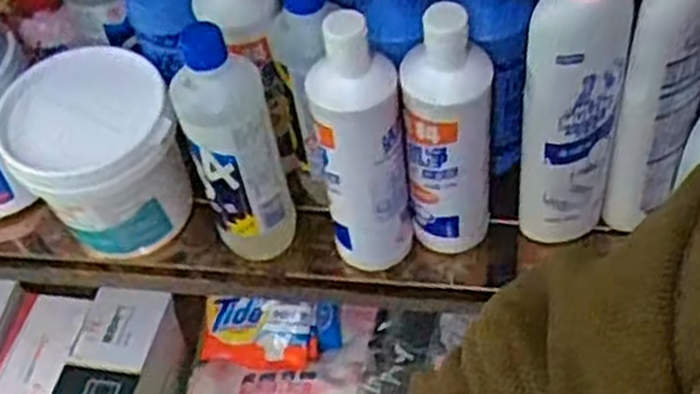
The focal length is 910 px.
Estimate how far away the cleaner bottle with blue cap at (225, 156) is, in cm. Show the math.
Opposite edges: (196, 21), (265, 260)
True size ≈ 18.7 cm
Size in the image = sqrt((265 - 196)^2 + (260 - 21)^2) = 249 px
Depth = focal length * true size / size in the image = 910 * 18.7 / 249 = 68.3 cm
